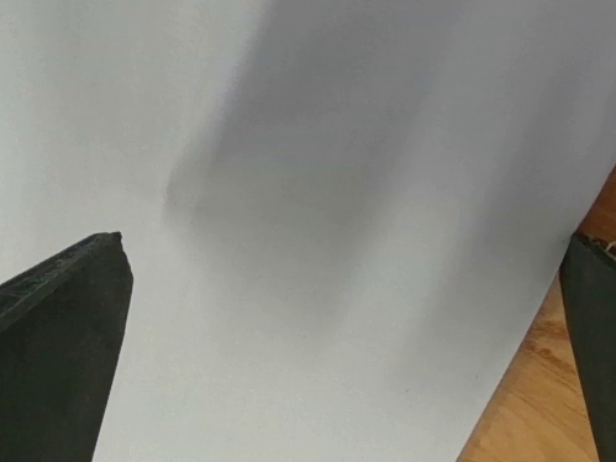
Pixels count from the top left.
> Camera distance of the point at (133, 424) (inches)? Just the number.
8.2
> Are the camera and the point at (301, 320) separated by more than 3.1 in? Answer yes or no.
yes
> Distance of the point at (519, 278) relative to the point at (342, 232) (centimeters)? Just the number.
3.6
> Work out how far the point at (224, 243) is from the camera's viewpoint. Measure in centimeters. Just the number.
17.0
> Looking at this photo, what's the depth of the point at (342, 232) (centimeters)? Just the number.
16.1
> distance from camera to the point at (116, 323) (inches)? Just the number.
5.8
